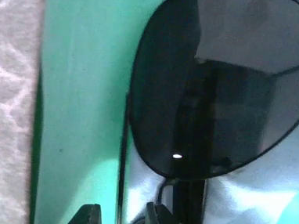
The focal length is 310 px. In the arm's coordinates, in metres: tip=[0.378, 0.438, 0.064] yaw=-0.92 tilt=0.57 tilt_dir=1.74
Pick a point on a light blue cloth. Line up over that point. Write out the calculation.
Light blue cloth: pixel (277, 175)
Going straight down, the gripper lands at: (153, 192)
Gap right in the image ~ 0.040 m
Gap up in the image ~ 0.010 m
Image right, in the arm's axes = (cos(yaw), sin(yaw)) = (cos(-0.92), sin(-0.92)) = (0.606, -0.796)
Image up, in the arm's axes = (-sin(yaw), cos(yaw)) = (0.796, 0.606)
Move = gap right * image right + gap up * image up = 0.040 * (0.606, -0.796) + 0.010 * (0.796, 0.606) = (0.032, -0.026) m
Target = tip + move = (0.378, 0.438) + (0.032, -0.026) = (0.410, 0.412) m
Distance to move = sqrt(0.032**2 + (-0.026)**2) = 0.041 m
Lined up to begin with (within 0.02 m)? 0.041 >= 0.02, so no
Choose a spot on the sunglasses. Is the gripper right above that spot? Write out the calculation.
Sunglasses: pixel (228, 80)
Going straight down, the gripper lands at: (153, 192)
Gap right in the image ~ 0.024 m
Gap up in the image ~ 0.043 m
Image right, in the arm's axes = (cos(yaw), sin(yaw)) = (cos(-0.92), sin(-0.92)) = (0.606, -0.796)
Image up, in the arm's axes = (-sin(yaw), cos(yaw)) = (0.796, 0.606)
Move = gap right * image right + gap up * image up = 0.024 * (0.606, -0.796) + 0.043 * (0.796, 0.606) = (0.049, 0.007) m
Target = tip + move = (0.378, 0.438) + (0.049, 0.007) = (0.427, 0.445) m
Distance to move = sqrt(0.049**2 + 0.007**2) = 0.049 m
Lined up (within 0.02 m)? 0.049 >= 0.02, so no
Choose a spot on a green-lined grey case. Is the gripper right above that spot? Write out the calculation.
Green-lined grey case: pixel (2, 80)
Going straight down, the gripper lands at: (153, 192)
Gap right in the image ~ -0.003 m
Gap up in the image ~ 0.047 m
Image right, in the arm's axes = (cos(yaw), sin(yaw)) = (cos(-0.92), sin(-0.92)) = (0.606, -0.796)
Image up, in the arm's axes = (-sin(yaw), cos(yaw)) = (0.796, 0.606)
Move = gap right * image right + gap up * image up = -0.003 * (0.606, -0.796) + 0.047 * (0.796, 0.606) = (0.036, 0.031) m
Target = tip + move = (0.378, 0.438) + (0.036, 0.031) = (0.414, 0.469) m
Distance to move = sqrt(0.036**2 + 0.031**2) = 0.048 m
Lined up (within 0.02 m)? 0.048 >= 0.02, so no
